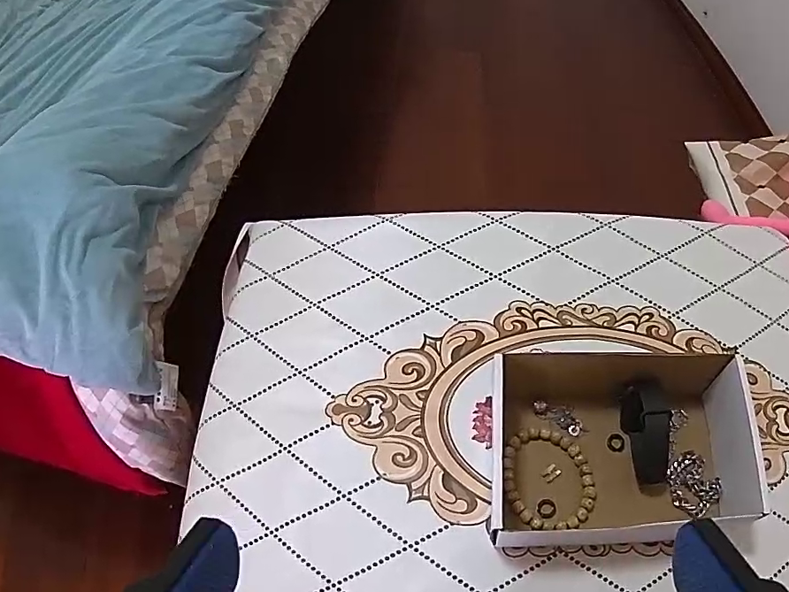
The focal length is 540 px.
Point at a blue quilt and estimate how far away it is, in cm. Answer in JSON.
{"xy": [91, 53], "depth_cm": 58.3}
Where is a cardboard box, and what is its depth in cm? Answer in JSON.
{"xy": [582, 380], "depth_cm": 39.5}
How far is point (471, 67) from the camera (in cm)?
142.6
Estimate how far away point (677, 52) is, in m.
1.481
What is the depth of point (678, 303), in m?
0.466
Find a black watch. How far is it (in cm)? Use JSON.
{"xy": [647, 412], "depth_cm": 36.2}
